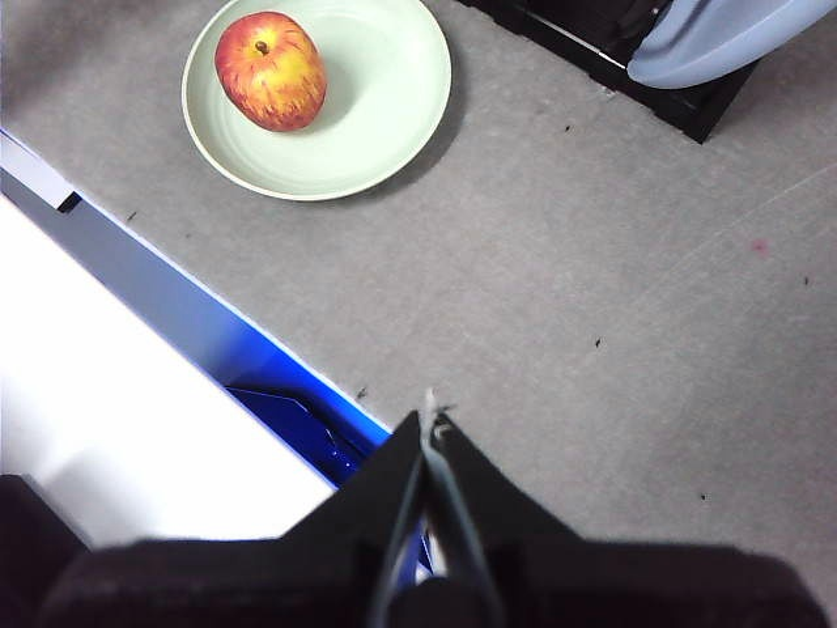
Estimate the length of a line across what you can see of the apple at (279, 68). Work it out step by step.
Real span ~ 6.7 cm
Opposite edges: (227, 95), (316, 50)
Apparent span = sqrt((316 - 227)**2 + (95 - 50)**2) = 100 px
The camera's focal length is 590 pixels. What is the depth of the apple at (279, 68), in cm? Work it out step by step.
Distance = focal length * real span / apparent span = 590 * 6.7 / 100 = 39.5 cm
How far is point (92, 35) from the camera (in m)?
0.482
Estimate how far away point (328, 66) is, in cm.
46.5
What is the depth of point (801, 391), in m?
0.384
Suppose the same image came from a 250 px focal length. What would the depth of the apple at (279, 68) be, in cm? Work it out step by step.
Distance = focal length * real span / apparent span = 250 * 6.7 / 100 = 16.8 cm
